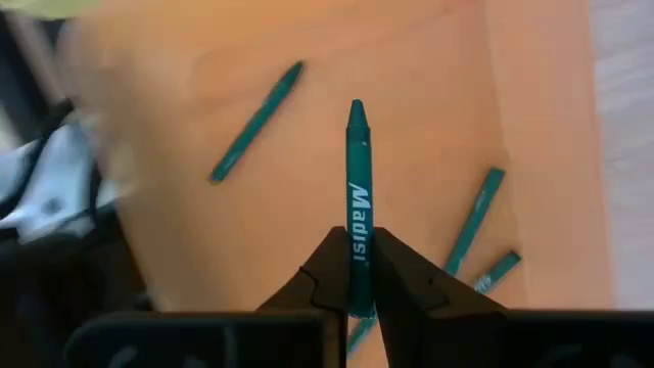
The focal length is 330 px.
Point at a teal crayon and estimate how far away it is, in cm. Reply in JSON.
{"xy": [282, 88], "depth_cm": 17.8}
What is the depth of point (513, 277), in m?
0.182
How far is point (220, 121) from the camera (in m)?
0.194
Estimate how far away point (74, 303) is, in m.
0.150
